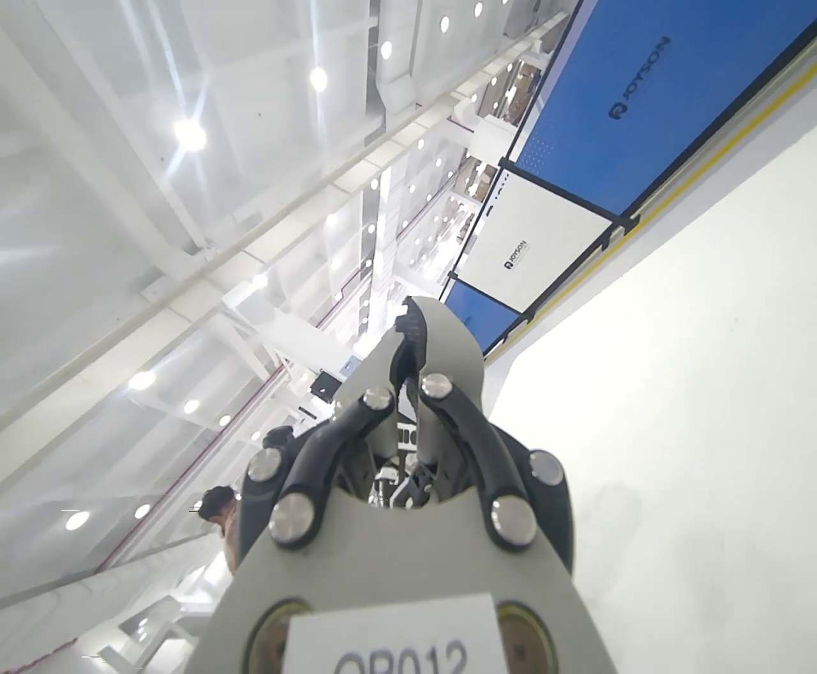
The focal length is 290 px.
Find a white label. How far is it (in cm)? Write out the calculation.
Position in the image: (441, 635)
Opposite edges: (288, 634), (499, 634)
Span in the image = 499 - 288 = 211 px
Actual span ≈ 3.3 cm
Distance = focal length × actual span / span in the image = 290 × 3.3 / 211 = 4.5 cm
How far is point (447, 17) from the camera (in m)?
5.361
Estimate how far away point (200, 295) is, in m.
4.134
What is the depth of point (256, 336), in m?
5.052
